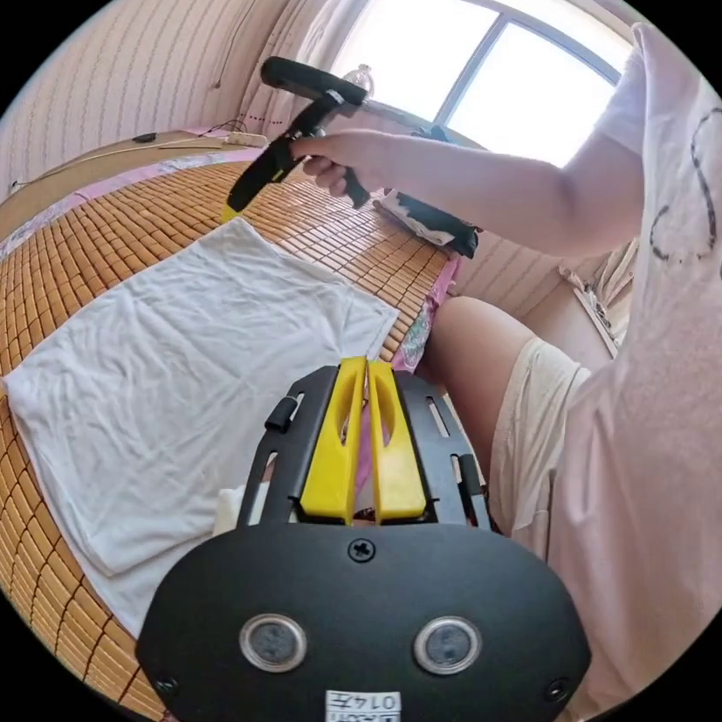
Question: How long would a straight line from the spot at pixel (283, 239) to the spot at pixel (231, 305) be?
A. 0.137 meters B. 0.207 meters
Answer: B

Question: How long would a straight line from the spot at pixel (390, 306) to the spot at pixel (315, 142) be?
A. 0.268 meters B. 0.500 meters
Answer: A

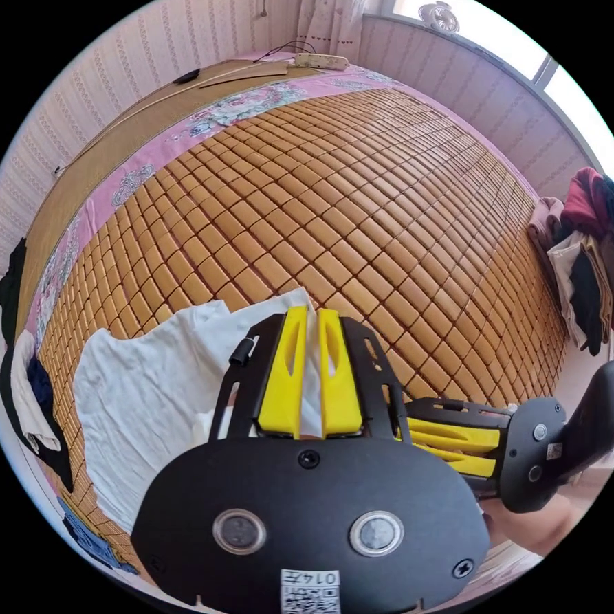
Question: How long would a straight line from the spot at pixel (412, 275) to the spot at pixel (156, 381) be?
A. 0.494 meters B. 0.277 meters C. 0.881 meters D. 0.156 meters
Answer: B

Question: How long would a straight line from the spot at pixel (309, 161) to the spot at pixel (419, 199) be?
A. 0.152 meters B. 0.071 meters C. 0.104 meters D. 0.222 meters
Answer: A

